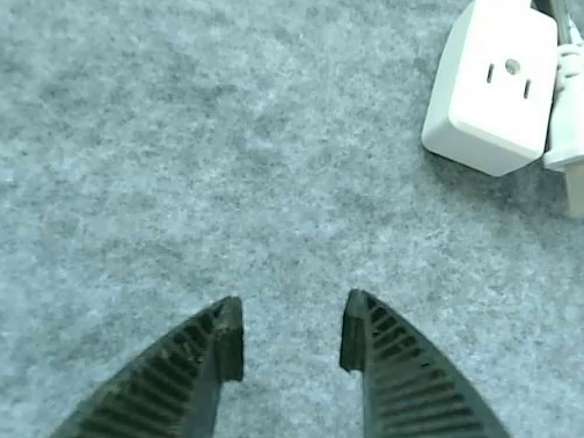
(1) Pick the nearer of the spot at pixel column 539, row 163 and the white plug at column 581, row 133.
Solution: It looks like the white plug at column 581, row 133 is nearer.
(2) Pick the nearer of the spot at pixel column 394, row 326 and the spot at pixel column 511, row 233.
Solution: It looks like the spot at pixel column 394, row 326 is nearer.
(3) Check: the white socket at column 488, row 81 nearer than 0.07 meters to camera? (yes/no)
Solution: no
